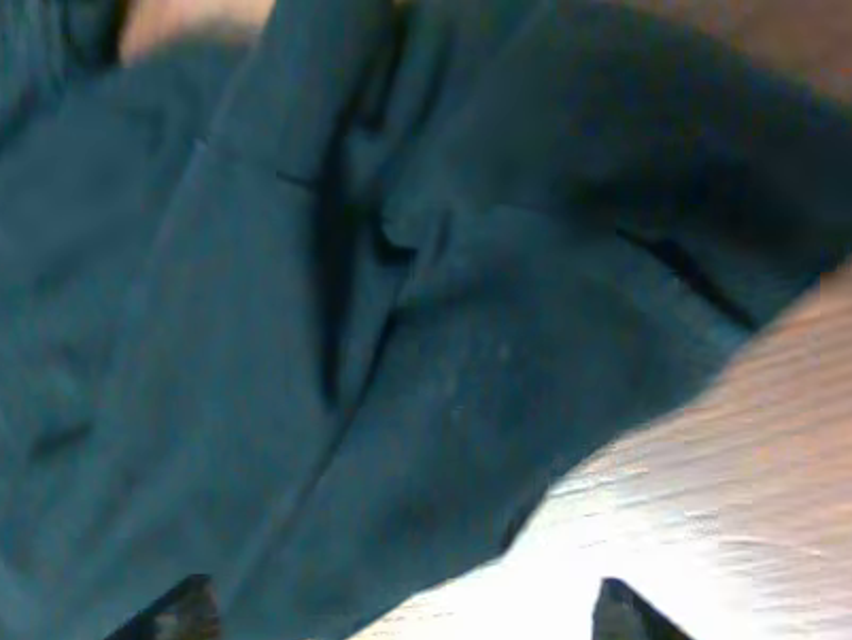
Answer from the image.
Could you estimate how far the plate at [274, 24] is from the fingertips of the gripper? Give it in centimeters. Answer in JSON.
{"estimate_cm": null}

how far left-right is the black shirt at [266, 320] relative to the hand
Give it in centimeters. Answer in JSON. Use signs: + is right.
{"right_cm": -4.5}

